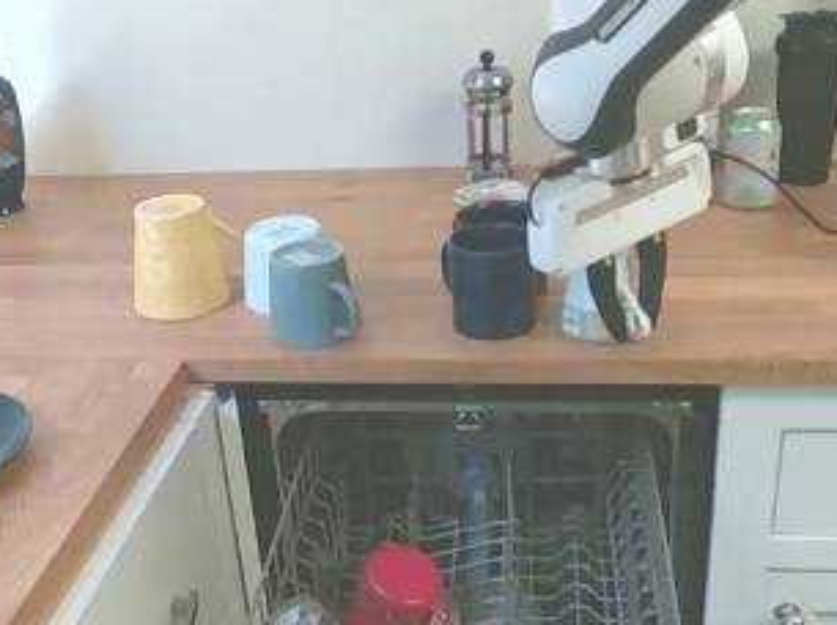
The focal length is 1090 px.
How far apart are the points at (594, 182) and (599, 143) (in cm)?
14.3
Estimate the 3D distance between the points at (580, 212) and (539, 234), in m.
0.042
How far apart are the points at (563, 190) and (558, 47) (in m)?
0.164
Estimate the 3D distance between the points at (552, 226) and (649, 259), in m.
0.134
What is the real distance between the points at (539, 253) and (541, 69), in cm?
19.1
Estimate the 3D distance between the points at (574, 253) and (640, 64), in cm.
24.2
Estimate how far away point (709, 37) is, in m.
0.825
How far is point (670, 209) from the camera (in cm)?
101.0
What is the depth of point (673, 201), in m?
1.009
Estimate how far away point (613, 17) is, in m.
0.755
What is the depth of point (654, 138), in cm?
94.2
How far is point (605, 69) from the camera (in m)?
0.775
